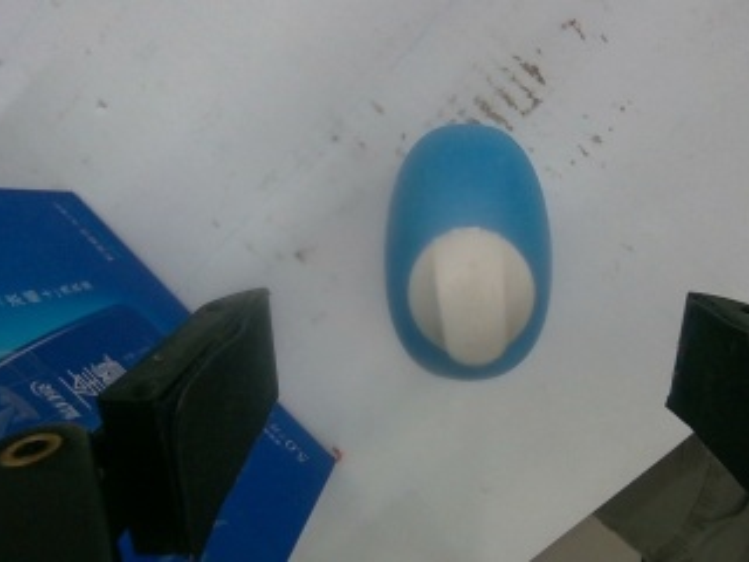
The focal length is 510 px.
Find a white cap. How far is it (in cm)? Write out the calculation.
Position in the image: (469, 293)
Opposite edges: (422, 251), (519, 333)
Apparent span = √((519 - 422)² + (333 - 251)²) = 127 px
True span ≈ 3.2 cm
Distance = focal length × true span / apparent span = 510 × 3.2 / 127 = 12.9 cm
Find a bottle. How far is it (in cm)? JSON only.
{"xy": [469, 251], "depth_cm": 12.7}
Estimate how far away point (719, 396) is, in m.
0.086
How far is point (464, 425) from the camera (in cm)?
33.5
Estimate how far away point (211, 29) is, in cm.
30.7
